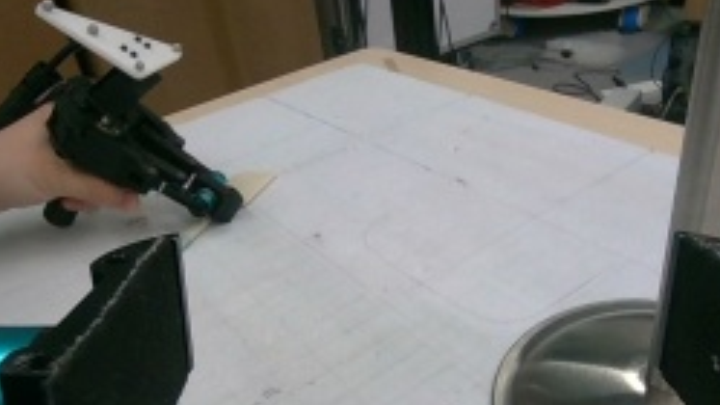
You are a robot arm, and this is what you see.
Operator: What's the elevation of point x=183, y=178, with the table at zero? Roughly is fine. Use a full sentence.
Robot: Measured up from the table, point x=183, y=178 is at 0.04 m.
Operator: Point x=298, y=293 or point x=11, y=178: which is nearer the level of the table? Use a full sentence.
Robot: Of point x=298, y=293 and point x=11, y=178, point x=298, y=293 is lower.
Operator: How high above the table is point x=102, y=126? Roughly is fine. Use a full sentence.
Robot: Point x=102, y=126 is 0.09 m above the table.
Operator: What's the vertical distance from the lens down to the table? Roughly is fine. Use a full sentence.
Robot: The camera is 0.22 m above the table.
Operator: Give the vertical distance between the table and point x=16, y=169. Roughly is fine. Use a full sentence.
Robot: Measured up from the table, point x=16, y=169 is at 0.07 m.
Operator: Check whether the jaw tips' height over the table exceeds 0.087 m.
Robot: yes
